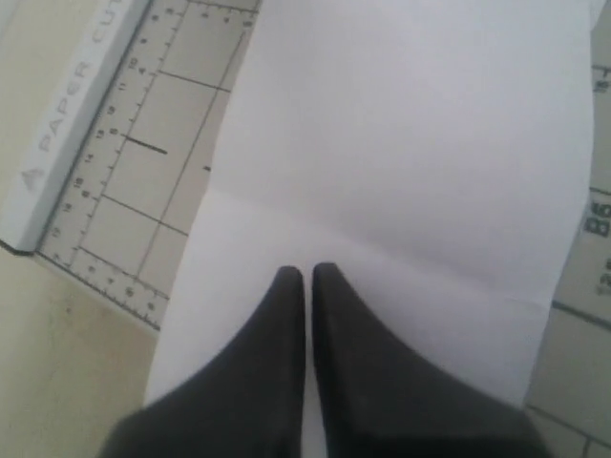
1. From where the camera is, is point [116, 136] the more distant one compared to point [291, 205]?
Yes.
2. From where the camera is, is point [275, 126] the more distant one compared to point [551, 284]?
Yes.
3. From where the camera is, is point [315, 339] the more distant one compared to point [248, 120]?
No.
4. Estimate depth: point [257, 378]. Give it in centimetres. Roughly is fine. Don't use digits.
Seven centimetres.
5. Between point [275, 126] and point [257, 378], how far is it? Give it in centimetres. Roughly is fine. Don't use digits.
Ten centimetres.
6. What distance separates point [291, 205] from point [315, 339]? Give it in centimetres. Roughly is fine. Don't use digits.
Seven centimetres.
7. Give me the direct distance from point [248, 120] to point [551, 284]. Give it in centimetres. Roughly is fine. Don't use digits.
Ten centimetres.
